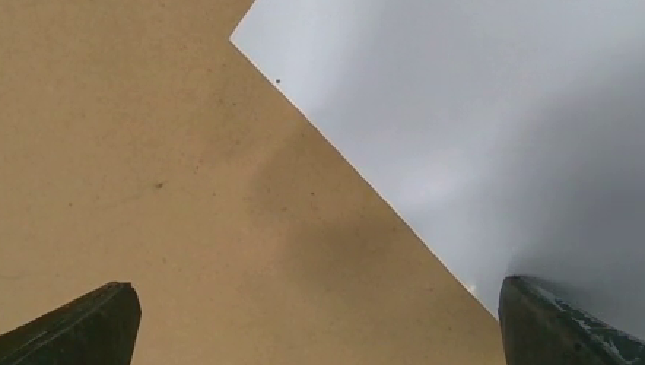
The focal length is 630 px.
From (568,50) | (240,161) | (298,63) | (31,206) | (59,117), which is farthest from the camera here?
(31,206)

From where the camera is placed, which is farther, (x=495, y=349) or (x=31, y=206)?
(x=31, y=206)

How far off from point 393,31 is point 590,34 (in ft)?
0.135

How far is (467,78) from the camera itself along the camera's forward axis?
13.3 centimetres

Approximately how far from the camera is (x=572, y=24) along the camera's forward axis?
0.390 feet

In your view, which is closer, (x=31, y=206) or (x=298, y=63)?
(x=298, y=63)

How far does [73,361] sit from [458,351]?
0.314 ft

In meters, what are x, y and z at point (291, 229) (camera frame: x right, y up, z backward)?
(-0.009, -0.013, -0.176)

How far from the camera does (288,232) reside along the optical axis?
0.177m

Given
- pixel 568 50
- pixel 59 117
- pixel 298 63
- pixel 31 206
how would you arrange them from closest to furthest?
1. pixel 568 50
2. pixel 298 63
3. pixel 59 117
4. pixel 31 206

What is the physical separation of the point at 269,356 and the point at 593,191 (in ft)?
0.384

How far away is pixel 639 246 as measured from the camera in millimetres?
129

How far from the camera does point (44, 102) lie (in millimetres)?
206

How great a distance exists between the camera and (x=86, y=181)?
0.693 feet

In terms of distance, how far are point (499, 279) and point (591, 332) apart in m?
0.047

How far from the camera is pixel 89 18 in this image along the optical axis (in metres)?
0.181

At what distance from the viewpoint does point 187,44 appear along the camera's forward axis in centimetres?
16.7

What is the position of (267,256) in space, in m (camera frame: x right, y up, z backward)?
(-0.016, -0.021, -0.184)

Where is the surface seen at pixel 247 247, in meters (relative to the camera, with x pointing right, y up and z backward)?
(-0.022, -0.019, -0.187)

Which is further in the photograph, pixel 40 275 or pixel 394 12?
pixel 40 275

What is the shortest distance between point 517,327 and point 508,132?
42 mm

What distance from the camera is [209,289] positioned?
203 millimetres

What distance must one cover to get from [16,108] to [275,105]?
0.344 ft
